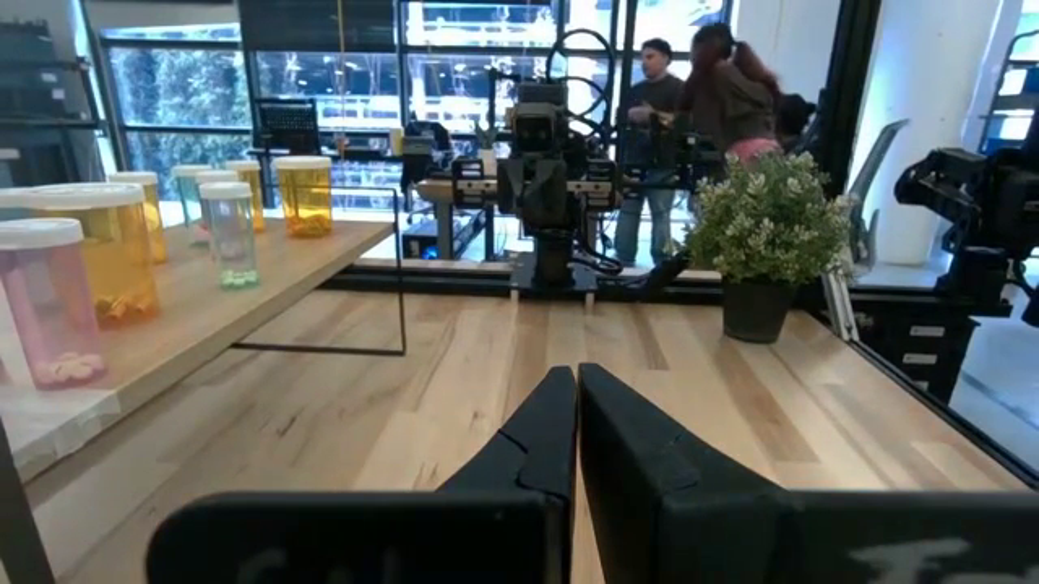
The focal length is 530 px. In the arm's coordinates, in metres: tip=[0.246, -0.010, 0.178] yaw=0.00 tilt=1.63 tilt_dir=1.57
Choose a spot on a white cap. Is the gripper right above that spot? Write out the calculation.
White cap: at (26, 234)
Spot straight below the gripper: below the image
Offset right in the image ≈ -0.189 m
Offset up in the image ≈ 0.085 m
Image right, in the arm's axes = (cos(yaw), sin(yaw)) = (cos(0.00), sin(0.00)) = (1.000, 0.000)
Image up, in the arm's axes = (-sin(yaw), cos(yaw)) = (0.000, 1.000)
Move = offset right * image right + offset up * image up = -0.189 * (1.000, 0.000) + 0.085 * (0.000, 1.000) = (-0.189, 0.085) m
Goal = tip + move = (0.246, -0.010) + (-0.189, 0.085) = (0.057, 0.075) m
Length of the move = sqrt((-0.189)^2 + 0.085^2) = 0.207 m
Lined up (within 0.02 m)? 0.207 >= 0.02, so no
